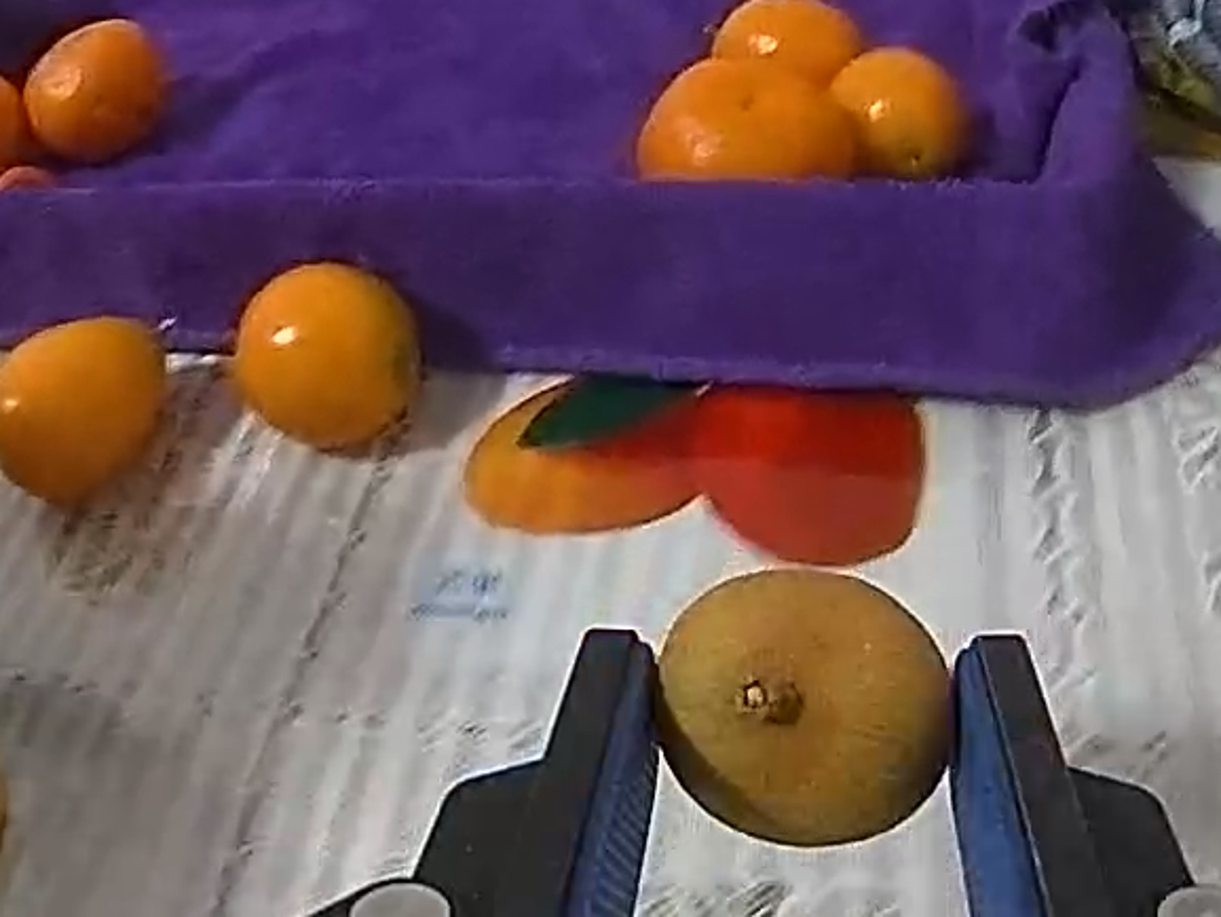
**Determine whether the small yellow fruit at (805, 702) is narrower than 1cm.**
Nope.

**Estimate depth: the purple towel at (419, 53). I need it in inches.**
It's roughly 13.7in from the lens.

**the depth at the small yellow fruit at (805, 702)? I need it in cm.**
10.9cm, roughly.

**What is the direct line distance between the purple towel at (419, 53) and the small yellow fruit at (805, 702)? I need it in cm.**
roughly 28.5cm

